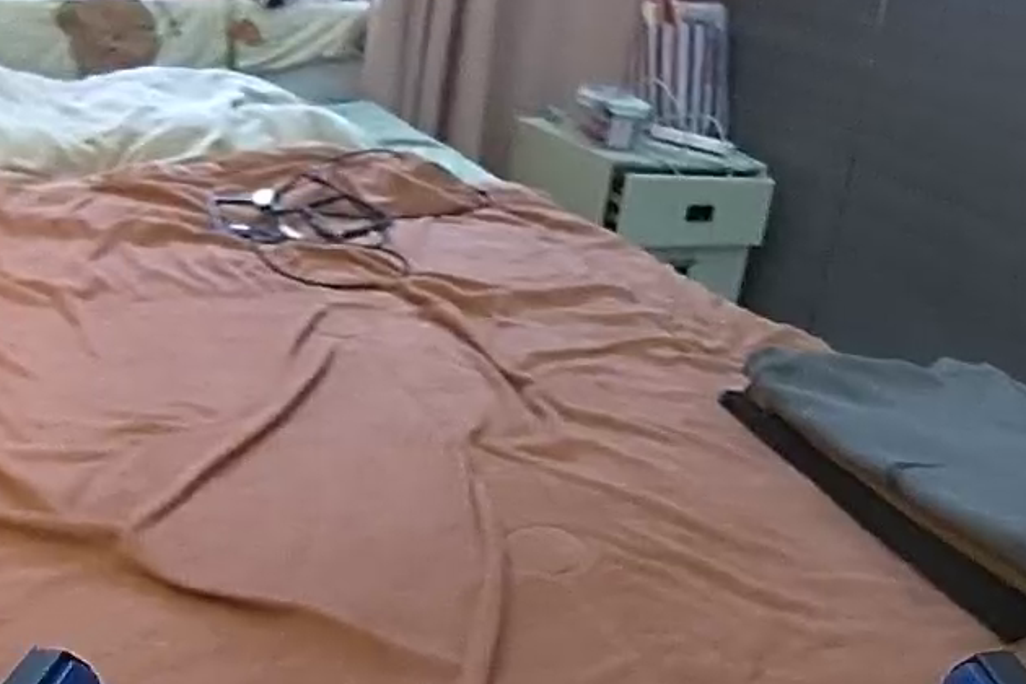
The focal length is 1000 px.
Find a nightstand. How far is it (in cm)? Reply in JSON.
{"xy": [689, 207], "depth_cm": 192.3}
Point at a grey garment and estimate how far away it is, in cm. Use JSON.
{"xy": [1015, 479], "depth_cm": 66.9}
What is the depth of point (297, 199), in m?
1.211
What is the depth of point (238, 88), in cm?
148.2
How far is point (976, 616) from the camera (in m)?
0.607
